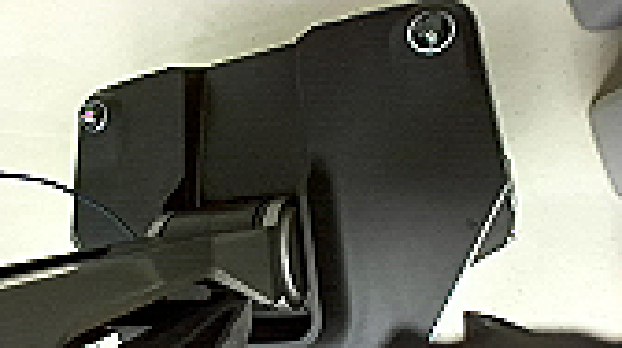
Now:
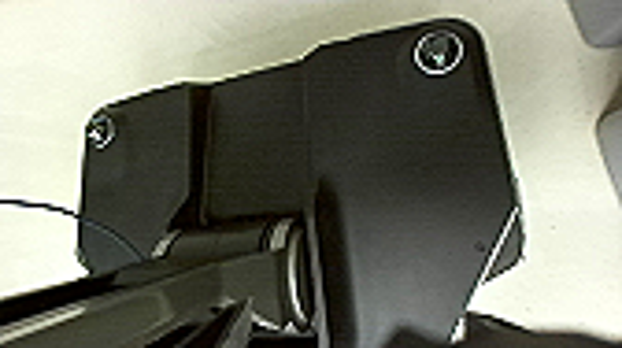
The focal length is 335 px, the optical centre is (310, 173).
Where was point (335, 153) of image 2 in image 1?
[327, 134]
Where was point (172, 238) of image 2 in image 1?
[164, 220]
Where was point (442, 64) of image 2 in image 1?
[434, 42]
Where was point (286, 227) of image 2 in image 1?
[279, 205]
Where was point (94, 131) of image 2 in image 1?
[87, 116]
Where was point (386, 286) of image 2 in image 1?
[379, 264]
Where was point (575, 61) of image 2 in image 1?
[569, 43]
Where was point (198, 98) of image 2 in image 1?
[190, 82]
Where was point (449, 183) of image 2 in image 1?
[441, 161]
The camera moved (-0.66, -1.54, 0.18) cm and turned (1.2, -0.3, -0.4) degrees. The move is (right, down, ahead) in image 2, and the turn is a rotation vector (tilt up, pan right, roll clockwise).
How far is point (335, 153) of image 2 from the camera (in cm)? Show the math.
In image 1: (327, 134)
Lens distortion: small
Corrected for the turn = (327, 134) rotated by (-1.2, 0.3, 0.4) degrees = (329, 141)
Disparity in y = 141 − 153 = -12 px
Pixels from centre = 141 − 173 = -32 px
Depth = (focal length × move down − pixels from centre × move ahead) ÷ disparity = (335 × (-1.54) − (-32) × 0.18) ÷ (-12) = (-515.9 − (-5.76)) ÷ (-12) = -510.14 ÷ (-12) = 42.5 cm
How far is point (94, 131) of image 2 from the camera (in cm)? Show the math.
In image 1: (87, 116)
Lens distortion: small
Corrected for the turn = (87, 116) rotated by (-1.2, 0.3, 0.4) degrees = (91, 122)
Disparity in y = 122 − 131 = -9 px, too small to triangulate
Depth by eye ≈ 56.2 cm
